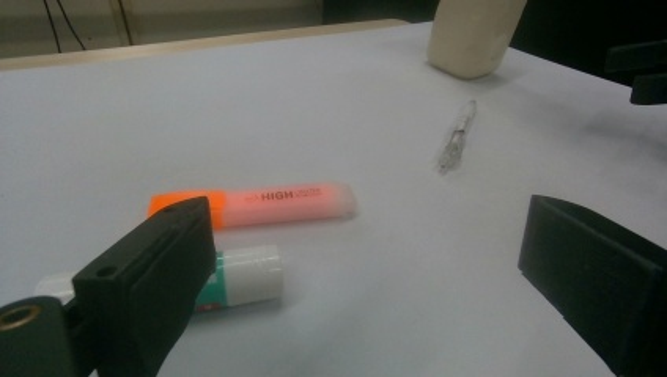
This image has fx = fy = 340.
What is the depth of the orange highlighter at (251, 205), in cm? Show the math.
Physical size ≈ 2.1 cm
Opposite edges: (251, 190), (253, 223)
Size in the image = √((253 - 251)² + (223 - 190)²) = 33 px
Distance from the camera = focal length · physical size / size in the image = 340 · 2.1 / 33 = 21.6 cm
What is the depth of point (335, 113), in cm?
32.6
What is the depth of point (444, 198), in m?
0.248
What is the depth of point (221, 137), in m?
0.275
